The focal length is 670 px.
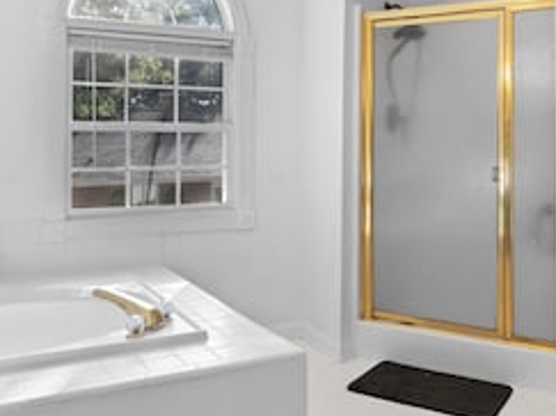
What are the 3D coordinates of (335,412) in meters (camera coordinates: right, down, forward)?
(0.26, 0.90, 3.07)

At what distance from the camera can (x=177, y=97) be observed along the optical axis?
379cm

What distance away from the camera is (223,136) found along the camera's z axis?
13.0 feet

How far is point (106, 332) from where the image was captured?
3.00 meters

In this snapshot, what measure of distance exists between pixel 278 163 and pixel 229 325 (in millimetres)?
1613

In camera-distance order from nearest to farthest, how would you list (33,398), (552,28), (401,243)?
(33,398) < (552,28) < (401,243)

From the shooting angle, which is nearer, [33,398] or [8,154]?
[33,398]

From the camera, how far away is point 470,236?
351 cm

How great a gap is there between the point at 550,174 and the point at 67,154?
243cm

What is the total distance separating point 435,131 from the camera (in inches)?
141

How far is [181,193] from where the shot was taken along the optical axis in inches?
153

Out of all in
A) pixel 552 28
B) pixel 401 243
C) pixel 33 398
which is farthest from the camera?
pixel 401 243

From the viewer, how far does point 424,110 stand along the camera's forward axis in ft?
11.8

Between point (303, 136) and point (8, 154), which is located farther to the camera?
point (303, 136)

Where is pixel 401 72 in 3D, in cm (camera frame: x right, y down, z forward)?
(69, -76, 363)

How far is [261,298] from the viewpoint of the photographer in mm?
4039

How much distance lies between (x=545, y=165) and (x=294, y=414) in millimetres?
1800

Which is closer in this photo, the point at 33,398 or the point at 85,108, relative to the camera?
the point at 33,398

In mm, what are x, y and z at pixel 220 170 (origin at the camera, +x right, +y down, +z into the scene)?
(-329, -234, 3963)

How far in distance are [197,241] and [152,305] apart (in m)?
1.06

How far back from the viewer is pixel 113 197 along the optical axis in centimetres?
369

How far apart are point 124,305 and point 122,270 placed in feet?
2.44

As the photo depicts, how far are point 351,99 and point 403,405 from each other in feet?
5.33
